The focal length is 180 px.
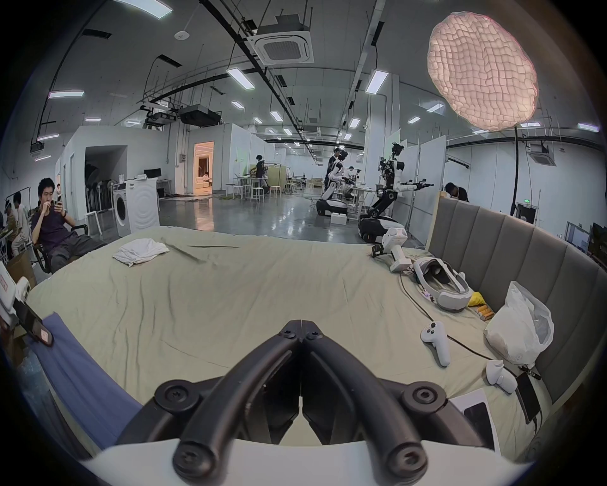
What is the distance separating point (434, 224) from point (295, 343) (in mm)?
1147

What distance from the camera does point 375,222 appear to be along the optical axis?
241.3 centimetres

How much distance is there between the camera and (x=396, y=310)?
46.8cm

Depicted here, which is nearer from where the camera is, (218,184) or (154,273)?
(154,273)

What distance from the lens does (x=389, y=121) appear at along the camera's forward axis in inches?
179.15

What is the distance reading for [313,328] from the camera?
3.61 inches

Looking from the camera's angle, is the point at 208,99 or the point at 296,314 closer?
the point at 296,314

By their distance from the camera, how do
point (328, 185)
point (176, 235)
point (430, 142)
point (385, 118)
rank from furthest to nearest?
point (385, 118) > point (328, 185) > point (430, 142) > point (176, 235)

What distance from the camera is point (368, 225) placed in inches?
97.50

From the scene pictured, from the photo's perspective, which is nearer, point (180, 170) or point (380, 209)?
point (380, 209)

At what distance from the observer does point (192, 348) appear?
0.951ft

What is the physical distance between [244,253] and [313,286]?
0.363 meters

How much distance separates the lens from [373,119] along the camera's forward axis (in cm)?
466.8

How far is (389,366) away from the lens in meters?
0.293

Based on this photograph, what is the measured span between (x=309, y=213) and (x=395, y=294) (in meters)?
3.705

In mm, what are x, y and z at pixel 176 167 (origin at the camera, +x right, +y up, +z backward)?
(-5008, 2968, -5518)

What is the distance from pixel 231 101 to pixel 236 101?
21.0 centimetres

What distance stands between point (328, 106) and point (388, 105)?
2.581 m

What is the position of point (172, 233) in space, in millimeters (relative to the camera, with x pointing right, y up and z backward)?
(-817, 60, -923)

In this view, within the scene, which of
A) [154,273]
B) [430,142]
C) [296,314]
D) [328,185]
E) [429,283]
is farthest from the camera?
[328,185]

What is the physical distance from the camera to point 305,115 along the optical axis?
6.354m

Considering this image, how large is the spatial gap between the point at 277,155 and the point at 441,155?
19.814 ft

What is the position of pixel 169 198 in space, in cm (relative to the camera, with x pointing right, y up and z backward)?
(-507.7, 169.7, -545.9)
